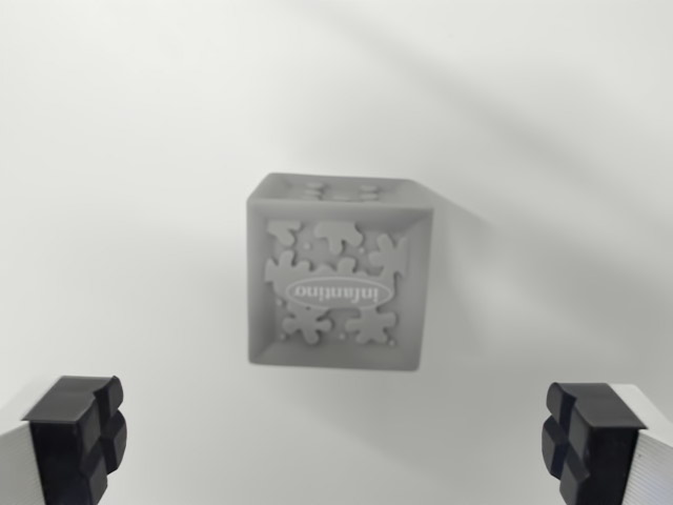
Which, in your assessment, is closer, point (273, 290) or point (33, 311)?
point (273, 290)

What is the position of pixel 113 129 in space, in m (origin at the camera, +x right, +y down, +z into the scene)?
(-0.084, -0.045, 0.195)

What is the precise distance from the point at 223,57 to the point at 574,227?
0.14 metres

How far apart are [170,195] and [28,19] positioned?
0.07 meters

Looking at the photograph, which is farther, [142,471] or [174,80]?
[142,471]

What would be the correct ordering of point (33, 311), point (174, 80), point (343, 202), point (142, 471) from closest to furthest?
point (343, 202)
point (174, 80)
point (33, 311)
point (142, 471)

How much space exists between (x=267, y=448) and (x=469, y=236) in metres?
0.12

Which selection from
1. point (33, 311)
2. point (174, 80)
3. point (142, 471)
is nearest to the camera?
point (174, 80)

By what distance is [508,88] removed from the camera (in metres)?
0.19

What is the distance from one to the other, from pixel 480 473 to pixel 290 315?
130 mm

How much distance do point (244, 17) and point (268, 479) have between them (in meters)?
0.19

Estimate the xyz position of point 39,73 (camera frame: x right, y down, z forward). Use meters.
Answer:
(-0.108, -0.064, 0.189)

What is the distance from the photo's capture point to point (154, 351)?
8.65 inches

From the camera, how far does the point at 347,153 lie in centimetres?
19.7

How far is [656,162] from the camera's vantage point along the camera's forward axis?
19.8cm

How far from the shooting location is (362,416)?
22.9 cm

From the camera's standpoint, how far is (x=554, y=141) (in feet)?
0.64

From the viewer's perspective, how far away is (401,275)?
0.530 feet

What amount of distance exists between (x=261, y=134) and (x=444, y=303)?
0.318 ft

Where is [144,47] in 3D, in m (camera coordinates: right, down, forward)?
(-0.070, -0.072, 0.187)

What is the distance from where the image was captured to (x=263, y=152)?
0.20 m

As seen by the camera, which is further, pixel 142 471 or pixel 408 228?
pixel 142 471

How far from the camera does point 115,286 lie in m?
0.21
